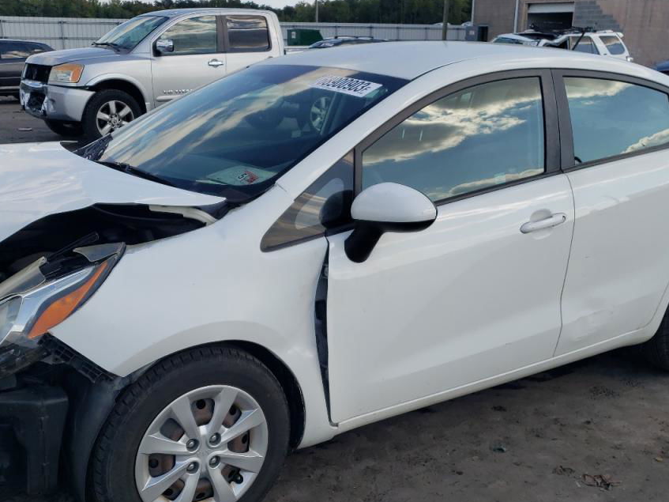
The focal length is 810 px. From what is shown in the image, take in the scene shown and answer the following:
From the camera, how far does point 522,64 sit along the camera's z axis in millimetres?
3619

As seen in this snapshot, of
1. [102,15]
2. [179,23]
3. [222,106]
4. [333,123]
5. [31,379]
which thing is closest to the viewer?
[31,379]

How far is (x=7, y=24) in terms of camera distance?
36892 mm

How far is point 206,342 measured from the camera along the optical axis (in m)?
2.66

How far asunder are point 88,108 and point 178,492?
9355 millimetres

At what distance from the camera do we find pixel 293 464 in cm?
346

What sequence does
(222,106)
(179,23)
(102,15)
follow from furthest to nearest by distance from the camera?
(102,15)
(179,23)
(222,106)

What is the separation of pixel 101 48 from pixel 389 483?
1041 centimetres

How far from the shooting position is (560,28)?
47134mm

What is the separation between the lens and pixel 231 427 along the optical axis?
9.17 feet

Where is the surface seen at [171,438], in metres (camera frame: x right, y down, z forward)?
(-0.55, 0.63, 2.69)

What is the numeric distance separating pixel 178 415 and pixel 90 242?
673 millimetres

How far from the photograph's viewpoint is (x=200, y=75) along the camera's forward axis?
11909mm

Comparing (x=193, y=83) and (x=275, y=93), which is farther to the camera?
(x=193, y=83)

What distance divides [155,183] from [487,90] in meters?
1.45

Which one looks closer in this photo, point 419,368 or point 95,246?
point 95,246

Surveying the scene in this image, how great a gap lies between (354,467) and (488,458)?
610mm

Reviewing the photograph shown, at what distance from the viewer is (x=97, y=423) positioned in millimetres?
2524

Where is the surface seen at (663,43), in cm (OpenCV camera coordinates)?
(1563, -983, 3930)

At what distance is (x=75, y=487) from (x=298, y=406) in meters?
0.84

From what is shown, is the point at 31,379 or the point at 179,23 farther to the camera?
the point at 179,23

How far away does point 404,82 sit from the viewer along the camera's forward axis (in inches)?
131

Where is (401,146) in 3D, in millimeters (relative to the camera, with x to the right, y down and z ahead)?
(263, -409, 3212)
